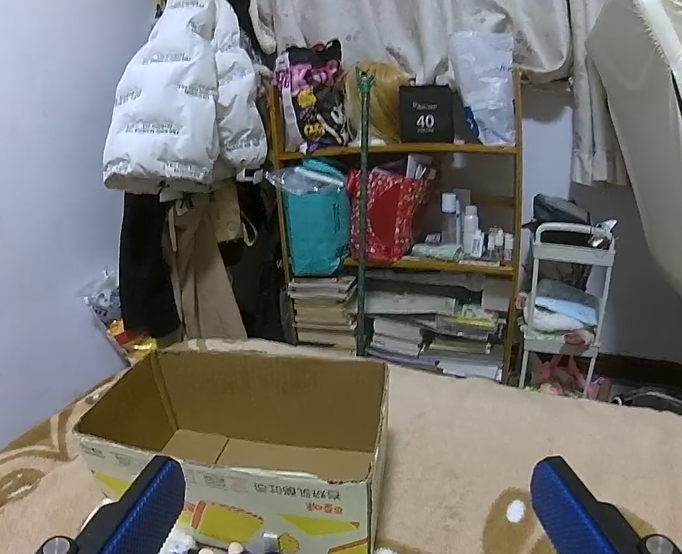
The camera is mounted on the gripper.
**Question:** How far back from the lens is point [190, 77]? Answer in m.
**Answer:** 0.899

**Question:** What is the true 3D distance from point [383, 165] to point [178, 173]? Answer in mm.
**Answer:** 537

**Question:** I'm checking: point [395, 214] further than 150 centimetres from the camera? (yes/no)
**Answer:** No.

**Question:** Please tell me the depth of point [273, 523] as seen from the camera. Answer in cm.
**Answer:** 24.5

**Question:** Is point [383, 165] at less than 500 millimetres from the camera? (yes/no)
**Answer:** No.

